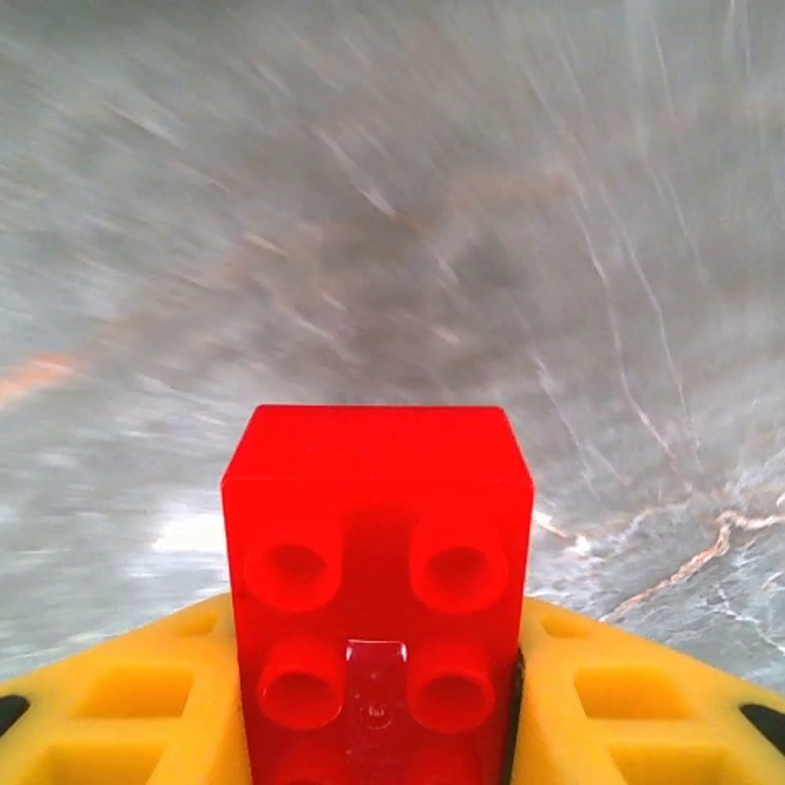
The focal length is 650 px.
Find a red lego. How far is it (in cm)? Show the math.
Location: (376, 519)
Endpoints: (233, 595), (522, 595)
Apparent size = 522 - 233 = 289 px
Physical size ≈ 3.0 cm
Depth = focal length · physical size / apparent size = 650 · 3.0 / 289 = 6.7 cm
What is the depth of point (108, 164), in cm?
12.7
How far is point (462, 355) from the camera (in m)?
0.138
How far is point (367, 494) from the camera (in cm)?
6.3
